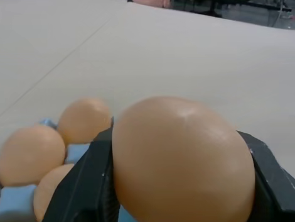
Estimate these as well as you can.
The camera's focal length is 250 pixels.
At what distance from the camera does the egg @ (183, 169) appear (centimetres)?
That's 6.3 cm.
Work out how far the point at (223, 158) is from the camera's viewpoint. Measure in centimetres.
Roughly 6.5 cm.
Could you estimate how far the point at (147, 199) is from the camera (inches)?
2.6 in.
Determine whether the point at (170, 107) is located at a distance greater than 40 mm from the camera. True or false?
true
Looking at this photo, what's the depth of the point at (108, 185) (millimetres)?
That's 66 mm.
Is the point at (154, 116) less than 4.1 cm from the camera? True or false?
false
